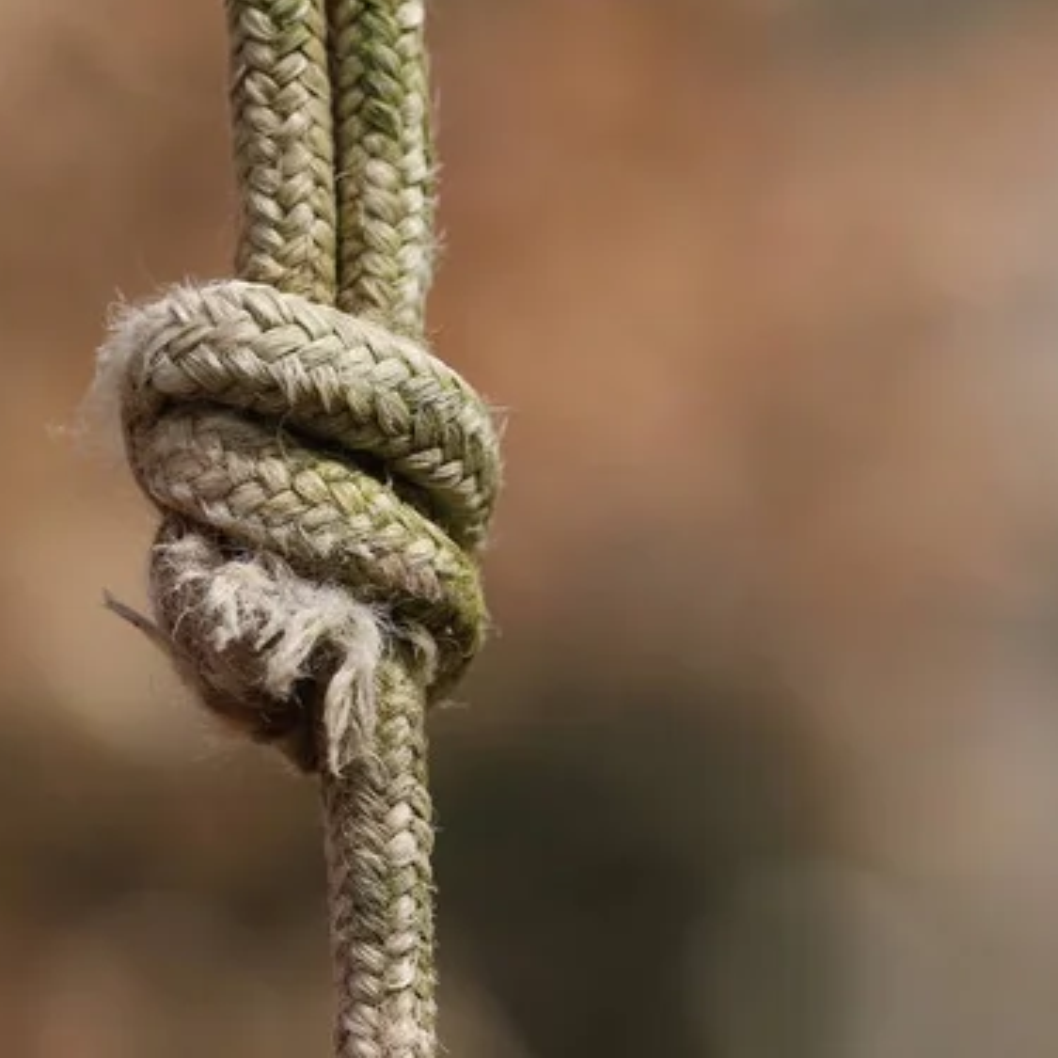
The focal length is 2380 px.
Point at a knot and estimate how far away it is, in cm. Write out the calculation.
Pixel: (303, 509)
Edges: (224, 283), (371, 734)
Size in pixels = √((371 - 224)² + (734 - 283)²) = 474 px
Physical size ≈ 3.7 cm
Depth = focal length × physical size / size in pixels = 2380 × 3.7 / 474 = 18.6 cm
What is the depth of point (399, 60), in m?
0.193
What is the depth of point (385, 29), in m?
0.192
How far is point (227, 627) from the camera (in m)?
0.181
